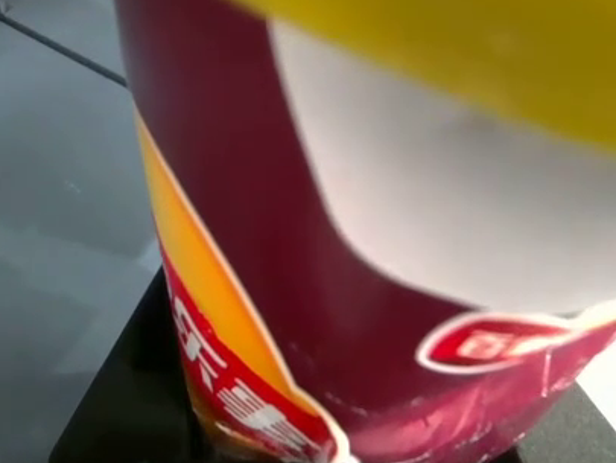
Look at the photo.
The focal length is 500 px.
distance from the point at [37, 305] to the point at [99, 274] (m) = 0.026
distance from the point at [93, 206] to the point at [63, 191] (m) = 0.015
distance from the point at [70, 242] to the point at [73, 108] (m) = 0.078
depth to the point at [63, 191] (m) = 0.216
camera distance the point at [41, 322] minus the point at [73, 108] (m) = -0.061
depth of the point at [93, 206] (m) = 0.216
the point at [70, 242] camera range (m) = 0.203
